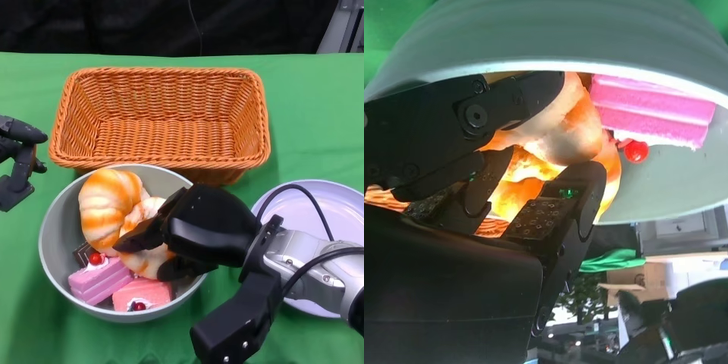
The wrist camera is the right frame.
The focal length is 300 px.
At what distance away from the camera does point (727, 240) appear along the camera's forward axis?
6.041ft

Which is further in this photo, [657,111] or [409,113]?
[657,111]

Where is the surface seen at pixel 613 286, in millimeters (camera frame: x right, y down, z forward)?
(537, 829, 2353)

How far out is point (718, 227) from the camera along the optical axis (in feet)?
6.16

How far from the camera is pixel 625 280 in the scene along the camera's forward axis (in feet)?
7.57

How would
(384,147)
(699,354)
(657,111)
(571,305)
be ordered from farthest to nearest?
1. (571,305)
2. (699,354)
3. (657,111)
4. (384,147)

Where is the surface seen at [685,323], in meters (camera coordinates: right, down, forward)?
(0.082, 0.083, 0.174)

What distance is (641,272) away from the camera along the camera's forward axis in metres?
2.27

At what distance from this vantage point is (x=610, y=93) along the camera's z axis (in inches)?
5.38

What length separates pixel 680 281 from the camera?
230.9cm

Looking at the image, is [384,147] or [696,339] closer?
[384,147]

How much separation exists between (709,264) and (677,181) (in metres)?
2.31

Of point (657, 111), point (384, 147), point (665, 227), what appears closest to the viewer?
point (384, 147)

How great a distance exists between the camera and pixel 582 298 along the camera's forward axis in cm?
420.3

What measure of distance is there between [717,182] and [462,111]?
14.7 centimetres

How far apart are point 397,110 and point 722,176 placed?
159mm

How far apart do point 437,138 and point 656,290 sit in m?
2.54

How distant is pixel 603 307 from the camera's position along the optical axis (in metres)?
4.26

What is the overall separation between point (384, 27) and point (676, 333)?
0.785 feet

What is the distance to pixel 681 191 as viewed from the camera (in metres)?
0.18

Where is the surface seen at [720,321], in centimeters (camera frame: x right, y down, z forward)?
(10.3, 8.2, 17.3)

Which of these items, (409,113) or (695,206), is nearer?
(409,113)

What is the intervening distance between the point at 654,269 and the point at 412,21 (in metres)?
2.47
